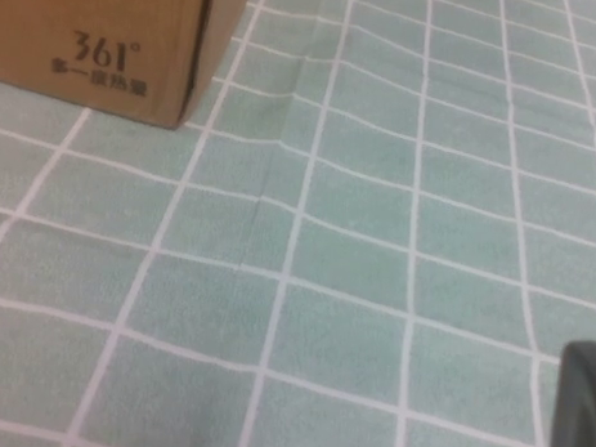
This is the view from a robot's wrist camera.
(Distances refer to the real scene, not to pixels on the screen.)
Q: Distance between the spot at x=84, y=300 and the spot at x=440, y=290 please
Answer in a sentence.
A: The spot at x=440, y=290 lies at a distance from the spot at x=84, y=300 of about 13.4 centimetres.
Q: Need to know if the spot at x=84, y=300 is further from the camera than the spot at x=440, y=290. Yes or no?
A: No
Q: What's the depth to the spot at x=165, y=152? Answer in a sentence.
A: From the viewpoint of this photo, the spot at x=165, y=152 is 32.8 centimetres away.
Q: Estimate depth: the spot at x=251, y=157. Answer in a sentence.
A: From where the picture was taken, the spot at x=251, y=157 is about 33.9 centimetres away.
